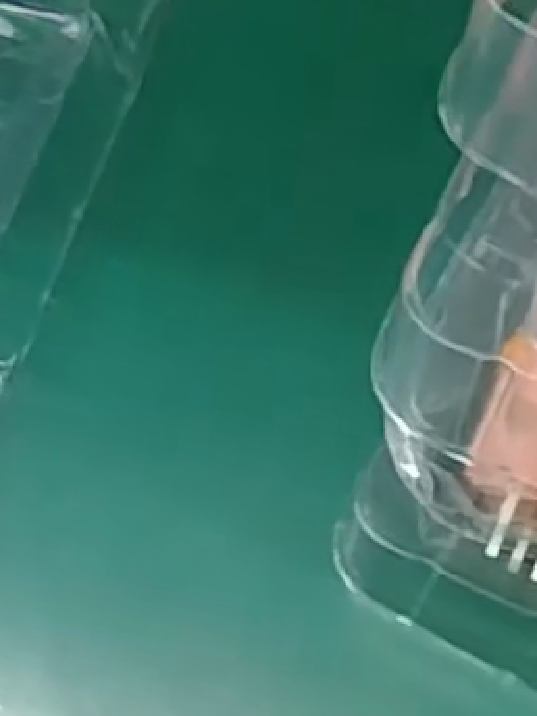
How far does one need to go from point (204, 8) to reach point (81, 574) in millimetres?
162

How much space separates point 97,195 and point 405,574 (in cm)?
12.5

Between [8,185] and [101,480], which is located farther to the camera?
[8,185]

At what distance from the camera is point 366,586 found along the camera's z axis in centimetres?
24.9

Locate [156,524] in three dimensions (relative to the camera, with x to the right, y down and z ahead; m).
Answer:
(-0.025, 0.037, 0.257)

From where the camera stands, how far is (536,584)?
22.5 cm

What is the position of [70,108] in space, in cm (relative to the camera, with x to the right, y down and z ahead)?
(-5.3, -6.6, 30.8)

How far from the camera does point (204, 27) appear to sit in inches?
12.60

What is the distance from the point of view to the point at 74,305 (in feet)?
0.929

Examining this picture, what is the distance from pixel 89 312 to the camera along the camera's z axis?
0.282 meters

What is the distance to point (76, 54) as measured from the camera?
1.041 ft

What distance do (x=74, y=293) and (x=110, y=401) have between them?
0.032 metres

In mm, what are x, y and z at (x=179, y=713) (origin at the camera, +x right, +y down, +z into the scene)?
(-19, 75, 240)

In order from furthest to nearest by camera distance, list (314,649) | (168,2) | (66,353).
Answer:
(168,2)
(66,353)
(314,649)

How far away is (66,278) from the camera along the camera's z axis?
0.286 m

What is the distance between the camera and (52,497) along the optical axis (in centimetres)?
25.9

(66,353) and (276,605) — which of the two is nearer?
(276,605)

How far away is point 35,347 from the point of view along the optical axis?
0.908 feet

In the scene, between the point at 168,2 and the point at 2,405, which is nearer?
the point at 2,405

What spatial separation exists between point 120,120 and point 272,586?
5.23 inches

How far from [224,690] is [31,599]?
1.83 inches

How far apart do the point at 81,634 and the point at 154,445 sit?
46 millimetres

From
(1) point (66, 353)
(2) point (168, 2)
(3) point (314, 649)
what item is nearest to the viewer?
(3) point (314, 649)
